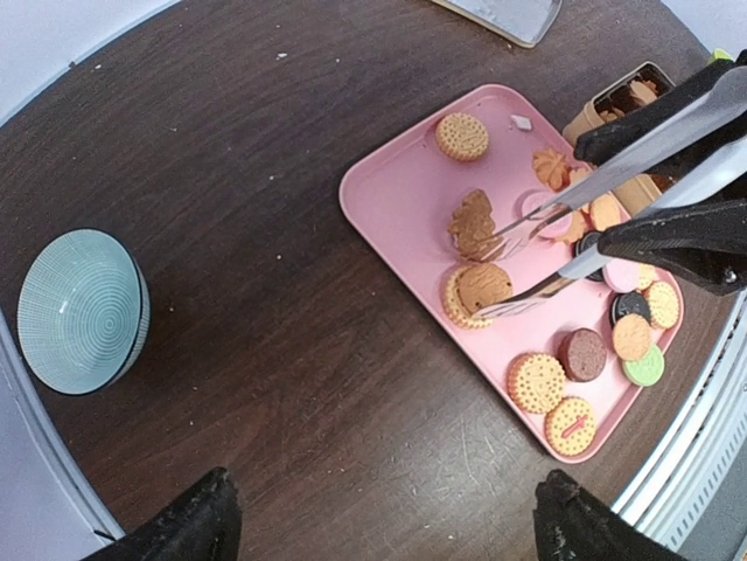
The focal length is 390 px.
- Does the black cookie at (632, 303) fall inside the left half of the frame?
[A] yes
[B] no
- [B]
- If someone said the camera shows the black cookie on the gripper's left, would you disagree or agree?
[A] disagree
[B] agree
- [A]
